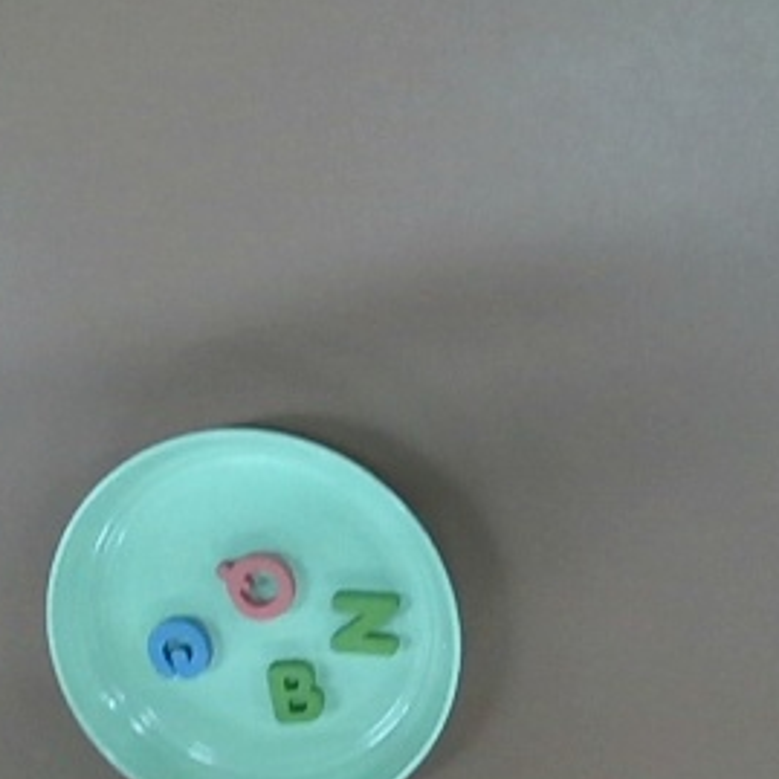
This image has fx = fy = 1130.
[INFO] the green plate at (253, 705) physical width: 198 mm
